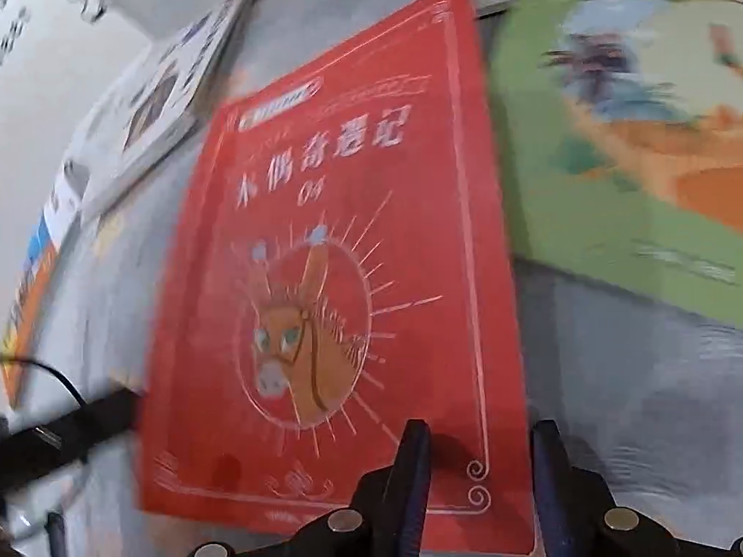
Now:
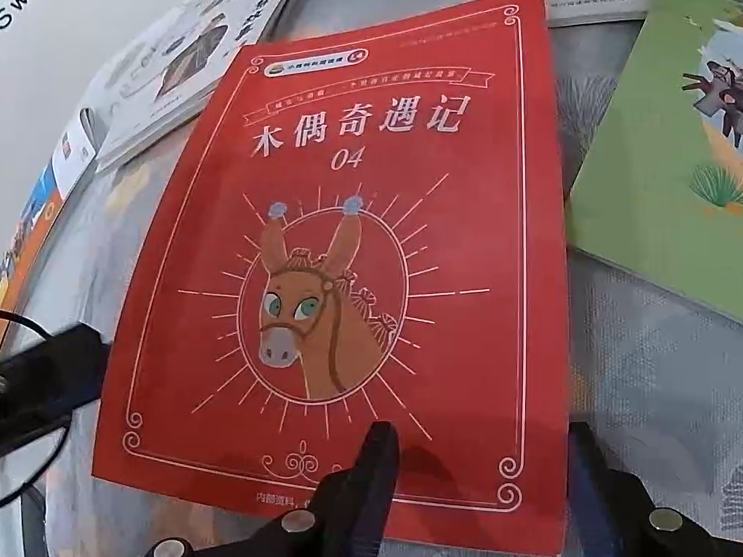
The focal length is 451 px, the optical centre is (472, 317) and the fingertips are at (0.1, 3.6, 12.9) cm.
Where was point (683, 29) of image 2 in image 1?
[546, 8]
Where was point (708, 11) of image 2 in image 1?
out of view
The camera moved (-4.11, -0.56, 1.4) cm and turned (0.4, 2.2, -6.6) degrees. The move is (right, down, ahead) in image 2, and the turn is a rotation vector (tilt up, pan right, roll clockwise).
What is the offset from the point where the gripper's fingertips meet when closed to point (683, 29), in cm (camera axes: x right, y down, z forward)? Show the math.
In image 1: (546, 8)
Lens distortion: too large to triangulate
Depth by eye ≈ 12.6 cm
Right of the camera ≈ 7.7 cm
Down from the camera ≈ -10.6 cm
Offset = (right, down, depth) - fingertips = (7.7, -10.6, 12.6) - (0.1, 3.6, 12.9) = (7.6, -14.2, -0.3) cm
Between the fingers? no
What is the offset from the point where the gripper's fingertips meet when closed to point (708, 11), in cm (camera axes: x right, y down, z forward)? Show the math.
In image 1: out of view, so can't triangulate
Depth by eye ≈ 12.4 cm
Right of the camera ≈ 9.0 cm
Down from the camera ≈ -11.7 cm
Offset = (right, down, depth) - fingertips = (9.0, -11.7, 12.4) - (0.1, 3.6, 12.9) = (8.9, -15.3, -0.5) cm
Between the fingers? no
